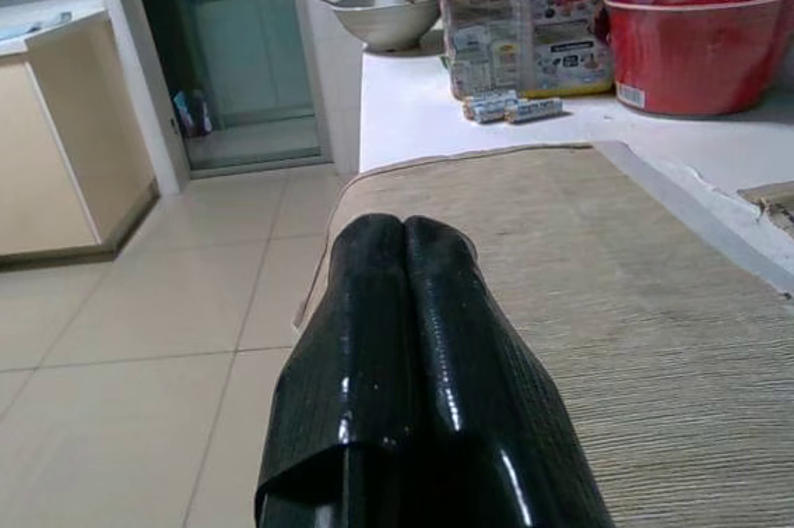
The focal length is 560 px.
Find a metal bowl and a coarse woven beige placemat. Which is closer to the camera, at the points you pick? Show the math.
Metal bowl: at (385, 27), depth ~ 72.3 cm
Coarse woven beige placemat: at (664, 344), depth ~ 22.2 cm
Comparison: 22.2 < 72.3
Answer: coarse woven beige placemat
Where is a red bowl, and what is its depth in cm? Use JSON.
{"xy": [699, 50], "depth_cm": 39.8}
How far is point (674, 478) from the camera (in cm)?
17.2
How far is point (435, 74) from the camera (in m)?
0.629
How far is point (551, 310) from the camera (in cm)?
25.0
